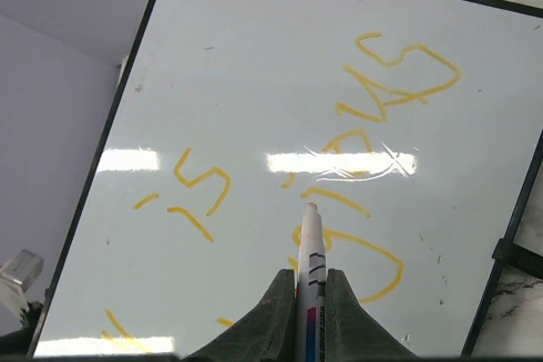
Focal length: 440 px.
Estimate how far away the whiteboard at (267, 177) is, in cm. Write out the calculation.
Real span ≈ 29.8 cm
Edge pixels: (102, 141), (513, 232)
Span in the image = √((513 - 102)² + (232 - 141)²) = 421 px
Distance = focal length × real span / span in the image = 440 × 29.8 / 421 = 31.1 cm
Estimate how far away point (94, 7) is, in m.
0.692
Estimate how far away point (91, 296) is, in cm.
32.2
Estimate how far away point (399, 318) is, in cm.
27.3
